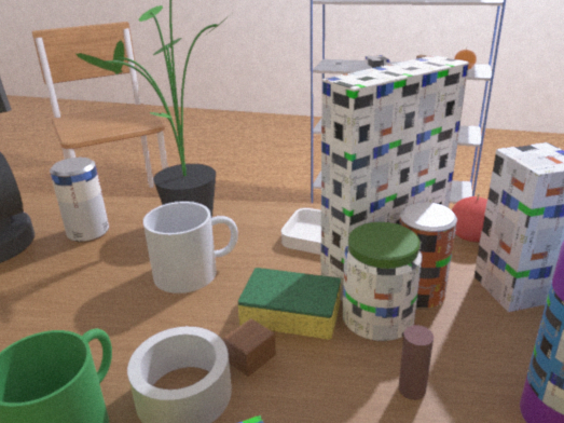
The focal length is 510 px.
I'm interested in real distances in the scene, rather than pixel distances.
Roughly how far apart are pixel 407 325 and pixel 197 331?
9.43 inches

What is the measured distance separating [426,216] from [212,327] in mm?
292

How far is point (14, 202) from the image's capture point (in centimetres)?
76.7

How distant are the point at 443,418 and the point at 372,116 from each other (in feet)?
1.040

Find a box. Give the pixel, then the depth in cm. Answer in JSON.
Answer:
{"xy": [528, 221], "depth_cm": 57.7}

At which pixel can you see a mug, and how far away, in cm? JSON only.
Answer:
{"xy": [187, 249], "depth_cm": 66.5}

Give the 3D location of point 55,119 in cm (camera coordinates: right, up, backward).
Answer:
(-105.3, 42.9, -237.5)

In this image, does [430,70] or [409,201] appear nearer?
[430,70]

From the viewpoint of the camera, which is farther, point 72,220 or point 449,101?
point 72,220

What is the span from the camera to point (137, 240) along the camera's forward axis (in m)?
0.818

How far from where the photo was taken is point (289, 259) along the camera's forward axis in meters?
0.757

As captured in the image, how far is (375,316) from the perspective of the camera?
0.580m

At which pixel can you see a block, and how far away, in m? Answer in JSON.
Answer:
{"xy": [250, 346], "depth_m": 0.551}

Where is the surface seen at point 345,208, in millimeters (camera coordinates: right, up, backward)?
(75, 3, -601)

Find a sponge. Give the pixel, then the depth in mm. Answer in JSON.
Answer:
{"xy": [291, 302], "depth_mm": 609}

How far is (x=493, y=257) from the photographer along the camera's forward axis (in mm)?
653

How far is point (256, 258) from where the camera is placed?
2.499ft

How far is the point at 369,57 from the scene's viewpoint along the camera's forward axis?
1945mm

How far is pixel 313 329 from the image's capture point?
60.4cm

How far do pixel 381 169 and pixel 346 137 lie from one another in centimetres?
6.8
